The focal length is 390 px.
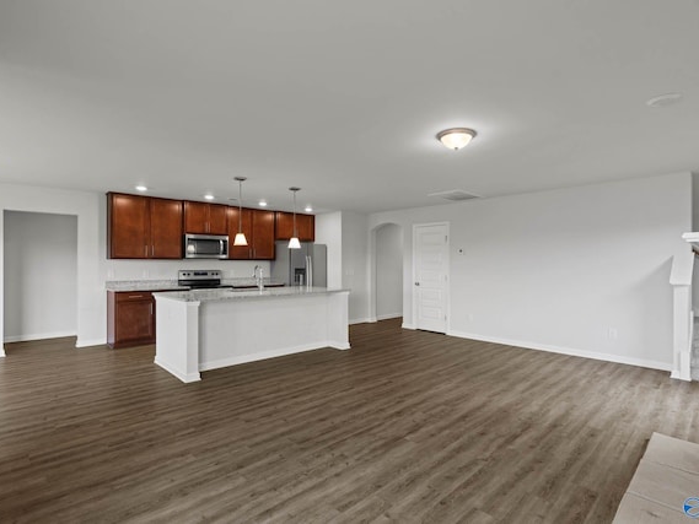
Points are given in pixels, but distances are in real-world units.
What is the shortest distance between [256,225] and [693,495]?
7.13 m

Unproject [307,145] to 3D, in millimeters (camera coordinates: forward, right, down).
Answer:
(3698, -384, -1091)

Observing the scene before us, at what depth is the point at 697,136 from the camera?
3.25 m

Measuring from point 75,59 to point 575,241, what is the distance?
574cm

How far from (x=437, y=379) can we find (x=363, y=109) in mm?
3012

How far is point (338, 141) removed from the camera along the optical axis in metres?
3.58

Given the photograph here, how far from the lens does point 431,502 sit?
2171mm

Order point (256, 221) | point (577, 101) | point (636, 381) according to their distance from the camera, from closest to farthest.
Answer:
1. point (577, 101)
2. point (636, 381)
3. point (256, 221)

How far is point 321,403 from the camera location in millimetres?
3693

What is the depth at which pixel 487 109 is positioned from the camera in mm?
2792

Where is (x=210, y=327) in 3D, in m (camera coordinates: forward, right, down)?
(4.84, -1.67, 0.79)

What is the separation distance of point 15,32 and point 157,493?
98.0 inches

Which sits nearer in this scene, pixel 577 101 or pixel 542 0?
pixel 542 0

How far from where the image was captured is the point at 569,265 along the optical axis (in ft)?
18.0

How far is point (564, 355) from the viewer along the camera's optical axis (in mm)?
5440

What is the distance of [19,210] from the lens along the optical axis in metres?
5.78

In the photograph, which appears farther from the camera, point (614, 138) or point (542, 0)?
point (614, 138)

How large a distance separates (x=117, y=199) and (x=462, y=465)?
6.19 metres

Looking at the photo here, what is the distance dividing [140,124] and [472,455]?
11.5ft

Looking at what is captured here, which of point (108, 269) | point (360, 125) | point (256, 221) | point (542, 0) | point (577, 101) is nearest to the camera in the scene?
point (542, 0)

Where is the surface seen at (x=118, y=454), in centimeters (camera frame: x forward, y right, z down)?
(277, -158, 132)

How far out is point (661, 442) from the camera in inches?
109

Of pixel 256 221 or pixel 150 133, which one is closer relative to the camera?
pixel 150 133
